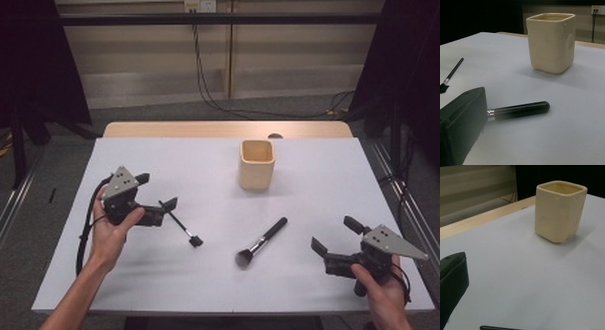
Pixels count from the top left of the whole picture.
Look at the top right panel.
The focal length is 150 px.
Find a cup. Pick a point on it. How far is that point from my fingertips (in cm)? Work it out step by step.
Where the fingertips would meet: pixel (556, 90), depth ≈ 11.2 cm
Cup: pixel (552, 41), depth ≈ 27.2 cm
Forward = object depth - fingertip depth = 27.2 - 11.2 = 16.0 cm
Right of the fingertips ≈ 0.5 cm
Down from the fingertips ≈ -8.0 cm
Distance = √(forward² + right² + down²) = √(16.0² + 0.5² + (-8.0)²) = 17.9 cm
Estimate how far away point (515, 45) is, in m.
0.489
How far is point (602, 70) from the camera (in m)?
0.321
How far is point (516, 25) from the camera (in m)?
1.373
